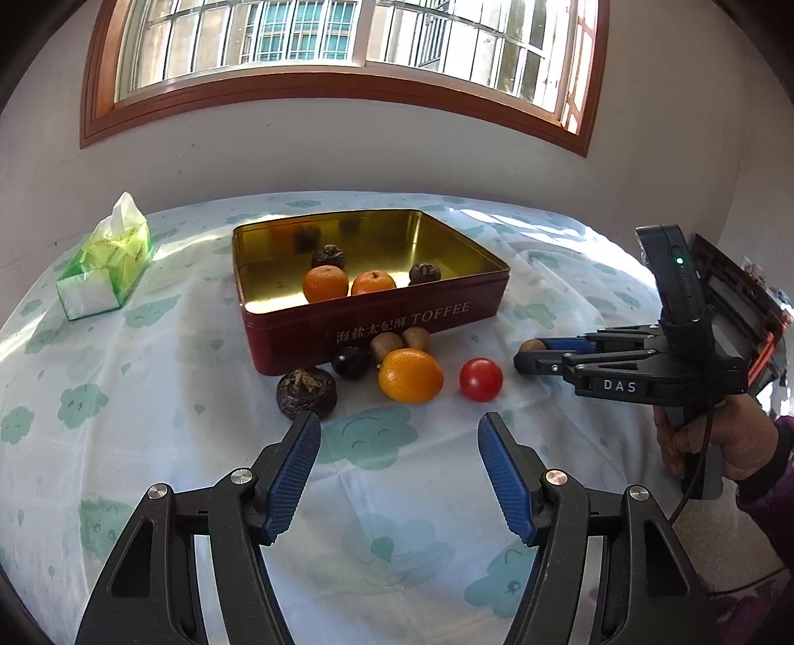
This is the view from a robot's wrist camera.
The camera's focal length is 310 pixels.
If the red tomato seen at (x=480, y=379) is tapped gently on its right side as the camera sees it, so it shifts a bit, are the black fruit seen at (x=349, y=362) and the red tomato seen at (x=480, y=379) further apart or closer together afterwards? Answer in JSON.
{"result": "closer together"}

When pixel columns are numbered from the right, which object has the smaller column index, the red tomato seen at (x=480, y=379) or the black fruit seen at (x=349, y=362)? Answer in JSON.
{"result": "the red tomato"}

